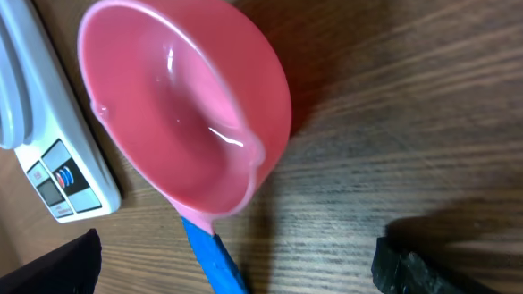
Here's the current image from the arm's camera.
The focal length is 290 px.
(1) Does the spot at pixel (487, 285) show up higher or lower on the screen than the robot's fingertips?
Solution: The spot at pixel (487, 285) is lower in the image.
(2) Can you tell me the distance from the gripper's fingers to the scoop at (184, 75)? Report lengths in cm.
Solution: I'd put it at 6.8 centimetres.
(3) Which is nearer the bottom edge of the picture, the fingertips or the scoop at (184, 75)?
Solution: The fingertips are nearer the bottom of the picture than the scoop at (184, 75).
